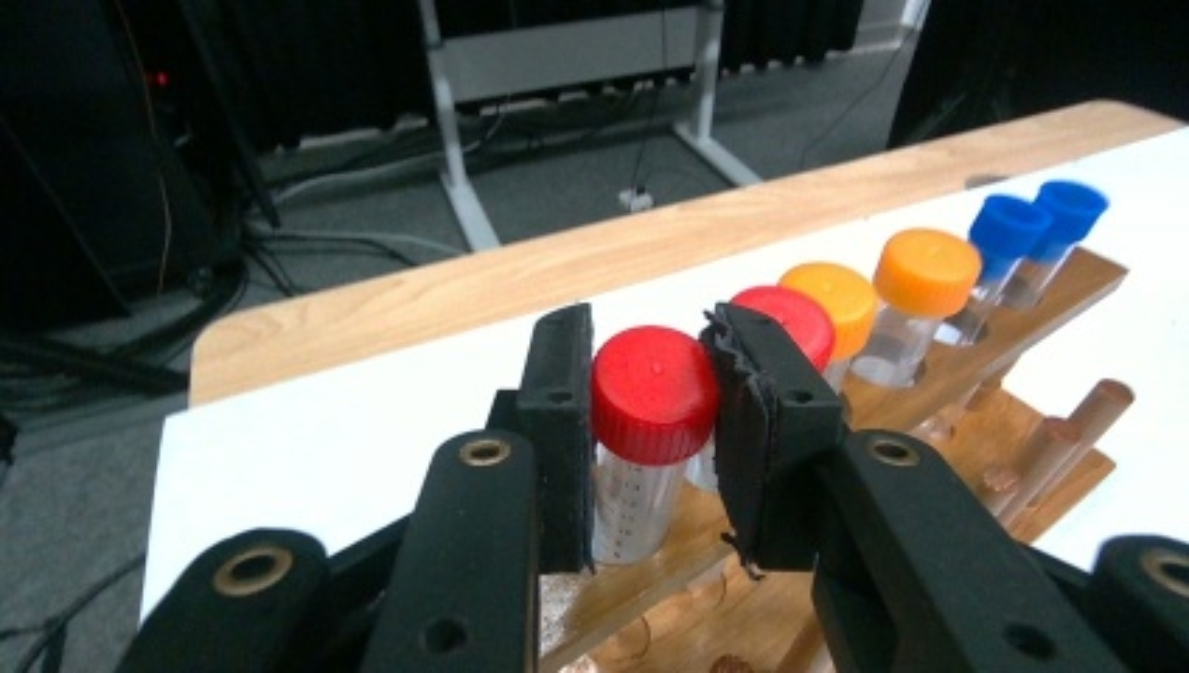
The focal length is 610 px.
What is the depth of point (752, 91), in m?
2.192
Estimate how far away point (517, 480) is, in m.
0.064
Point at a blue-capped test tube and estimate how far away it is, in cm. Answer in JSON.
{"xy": [1008, 228], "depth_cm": 15.5}
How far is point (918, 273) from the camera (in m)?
0.135
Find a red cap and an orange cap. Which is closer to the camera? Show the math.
Red cap: pixel (654, 385), depth ≈ 8.7 cm
Orange cap: pixel (828, 281), depth ≈ 13.1 cm
Comparison: 8.7 < 13.1
Closer: red cap
